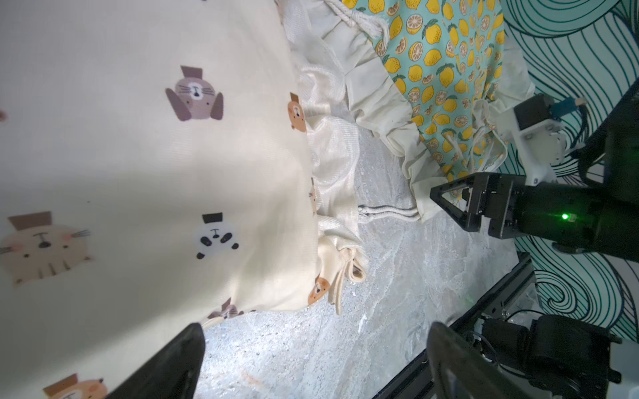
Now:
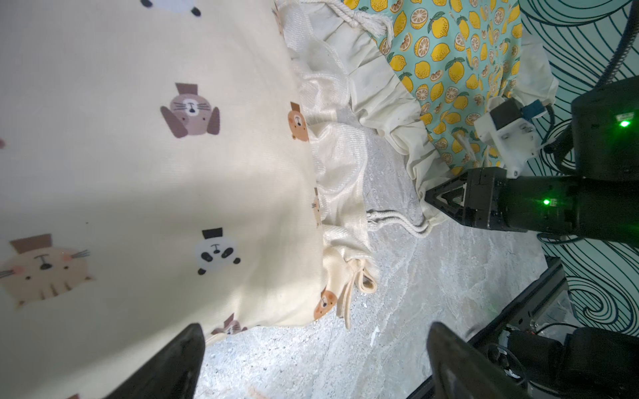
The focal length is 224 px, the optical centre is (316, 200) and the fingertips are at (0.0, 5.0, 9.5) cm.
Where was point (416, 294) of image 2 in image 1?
[401, 284]
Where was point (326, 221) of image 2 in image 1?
[319, 212]
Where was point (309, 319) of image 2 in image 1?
[303, 303]
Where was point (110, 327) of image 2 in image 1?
[111, 307]
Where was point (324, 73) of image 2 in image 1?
[321, 67]
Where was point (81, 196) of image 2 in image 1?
[82, 175]
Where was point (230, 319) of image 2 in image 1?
[227, 302]
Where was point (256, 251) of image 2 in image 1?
[254, 237]
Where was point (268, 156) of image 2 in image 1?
[269, 144]
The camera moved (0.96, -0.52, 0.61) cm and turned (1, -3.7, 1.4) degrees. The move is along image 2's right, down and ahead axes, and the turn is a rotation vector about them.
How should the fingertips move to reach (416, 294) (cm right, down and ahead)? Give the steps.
In image 1: (401, 284)
Lens distortion: small
With the camera's turn undone = (401, 284) rotated by (-1, 3.7, -1.4) degrees = (421, 289)
Shift in x = 421 - 416 = 5 px, too small to triangulate
Estimated depth ≈ 30.5 cm
Right of the camera ≈ 13.7 cm
Down from the camera ≈ 12.0 cm
Offset = (right, down, depth) - fingertips = (13.7, 12.0, 30.5) - (0.0, 5.0, 9.5) = (13.7, 7.0, 21.0) cm
Between the fingers? no
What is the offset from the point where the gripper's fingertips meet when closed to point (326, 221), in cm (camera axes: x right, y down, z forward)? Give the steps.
In image 1: (319, 212)
Lens distortion: small
With the camera's turn undone = (319, 212) rotated by (-1, 3.7, -1.4) degrees = (334, 216)
Shift in x = 334 - 326 = 8 px, too small to triangulate
Estimated depth ≈ 25.8 cm
Right of the camera = (x - centre x) × depth / focal length = (326 - 316) × 25.8 / 224 = 1.2 cm
Down from the camera = (y - centre y) × depth / focal length = (221 - 200) × 25.8 / 224 = 2.4 cm
Offset = (right, down, depth) - fingertips = (1.2, 2.4, 25.8) - (0.0, 5.0, 9.5) = (1.2, -2.6, 16.3) cm
Between the fingers? no
